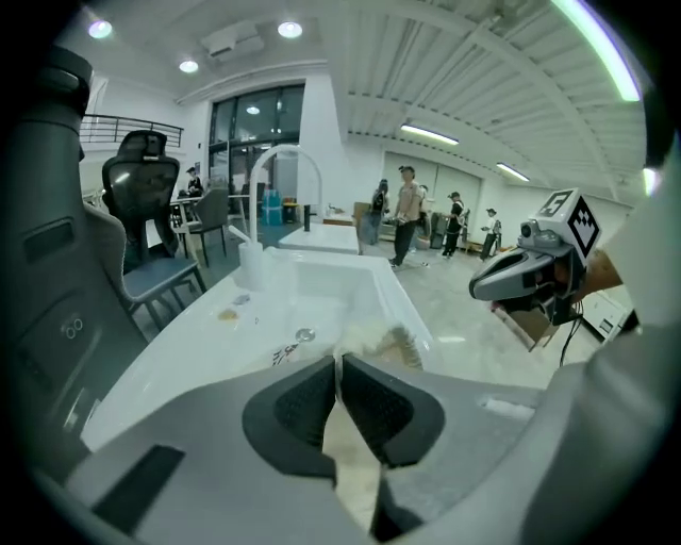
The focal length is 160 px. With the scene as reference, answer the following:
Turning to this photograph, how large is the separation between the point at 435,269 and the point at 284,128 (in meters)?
5.312

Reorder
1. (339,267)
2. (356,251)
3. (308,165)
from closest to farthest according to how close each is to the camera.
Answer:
(339,267) → (356,251) → (308,165)

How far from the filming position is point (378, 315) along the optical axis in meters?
0.379

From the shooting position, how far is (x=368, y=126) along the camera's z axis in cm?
289.4

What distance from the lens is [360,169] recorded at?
380.4 centimetres

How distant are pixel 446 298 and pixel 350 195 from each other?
11.450ft

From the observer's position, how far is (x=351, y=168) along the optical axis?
379.8 centimetres

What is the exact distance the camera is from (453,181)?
3.690 m

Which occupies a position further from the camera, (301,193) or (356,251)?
(301,193)

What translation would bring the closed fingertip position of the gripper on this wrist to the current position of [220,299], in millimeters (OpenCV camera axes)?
(-267, 1, 192)

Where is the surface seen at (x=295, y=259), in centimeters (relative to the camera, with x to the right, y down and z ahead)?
(-16.2, -5.7, 57.2)

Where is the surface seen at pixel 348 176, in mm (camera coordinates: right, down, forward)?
(231, -2622, 3884)

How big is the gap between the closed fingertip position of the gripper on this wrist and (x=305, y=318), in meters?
0.430

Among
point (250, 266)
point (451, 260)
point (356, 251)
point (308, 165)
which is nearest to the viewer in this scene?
point (250, 266)

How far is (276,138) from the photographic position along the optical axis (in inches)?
142.36

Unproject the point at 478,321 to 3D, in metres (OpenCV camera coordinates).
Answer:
(1.589, 0.544, 1.474)

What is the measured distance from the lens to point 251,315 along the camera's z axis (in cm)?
31.8

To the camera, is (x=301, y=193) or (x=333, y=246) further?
(x=301, y=193)

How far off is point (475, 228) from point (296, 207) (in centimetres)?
546.2

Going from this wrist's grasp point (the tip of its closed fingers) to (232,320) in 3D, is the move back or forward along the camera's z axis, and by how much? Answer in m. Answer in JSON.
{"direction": "forward", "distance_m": 0.166}

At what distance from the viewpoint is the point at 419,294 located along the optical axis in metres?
1.955

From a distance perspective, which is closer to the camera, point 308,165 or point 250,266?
point 250,266

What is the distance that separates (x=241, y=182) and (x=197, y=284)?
458.7 cm

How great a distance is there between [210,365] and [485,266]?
0.425 meters

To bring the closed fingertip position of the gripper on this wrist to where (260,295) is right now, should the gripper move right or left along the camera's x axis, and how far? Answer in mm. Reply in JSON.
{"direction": "left", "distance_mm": 202}

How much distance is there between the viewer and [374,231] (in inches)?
150.19

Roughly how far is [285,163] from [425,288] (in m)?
4.768
